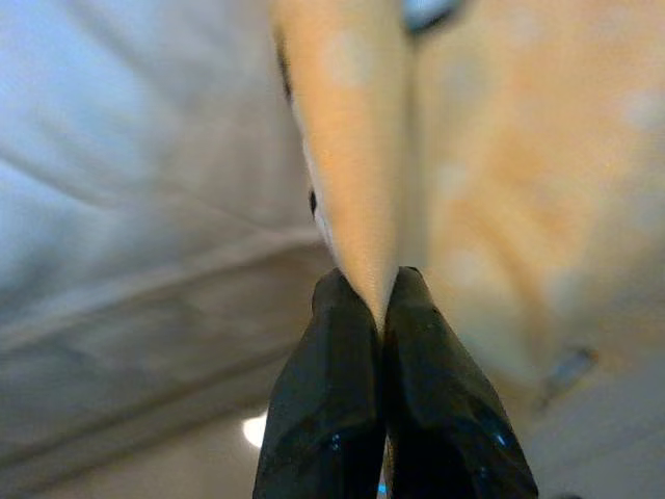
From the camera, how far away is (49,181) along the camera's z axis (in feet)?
0.585

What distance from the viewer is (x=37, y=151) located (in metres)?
0.174

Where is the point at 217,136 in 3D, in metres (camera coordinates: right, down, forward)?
(-0.052, -0.048, 0.179)

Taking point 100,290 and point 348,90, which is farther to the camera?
point 100,290

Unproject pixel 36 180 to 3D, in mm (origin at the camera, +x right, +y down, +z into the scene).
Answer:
(-129, -29, 178)

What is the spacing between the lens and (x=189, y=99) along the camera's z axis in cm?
17.2

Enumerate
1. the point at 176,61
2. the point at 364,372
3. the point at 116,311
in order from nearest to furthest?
the point at 364,372 < the point at 176,61 < the point at 116,311

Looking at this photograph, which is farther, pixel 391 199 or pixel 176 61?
pixel 176 61

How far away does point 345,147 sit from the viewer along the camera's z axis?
0.081 m

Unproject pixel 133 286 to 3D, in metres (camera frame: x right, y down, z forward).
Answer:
(-0.105, 0.019, 0.214)

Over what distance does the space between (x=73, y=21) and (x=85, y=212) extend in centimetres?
7.8

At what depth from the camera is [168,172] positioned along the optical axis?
7.22 inches

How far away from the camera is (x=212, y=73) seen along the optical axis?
0.168 meters

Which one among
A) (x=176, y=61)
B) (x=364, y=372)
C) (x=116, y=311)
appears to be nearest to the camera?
(x=364, y=372)

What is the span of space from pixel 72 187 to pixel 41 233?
0.087 ft

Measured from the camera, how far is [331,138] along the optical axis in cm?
8.2

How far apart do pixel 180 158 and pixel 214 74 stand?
3.9cm

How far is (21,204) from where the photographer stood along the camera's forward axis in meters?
0.180

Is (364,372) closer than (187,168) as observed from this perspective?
Yes

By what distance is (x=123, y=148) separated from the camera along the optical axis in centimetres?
17.7

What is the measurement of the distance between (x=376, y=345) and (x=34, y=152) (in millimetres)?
180

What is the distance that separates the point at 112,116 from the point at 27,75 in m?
0.036

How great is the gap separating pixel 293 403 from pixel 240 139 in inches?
5.58
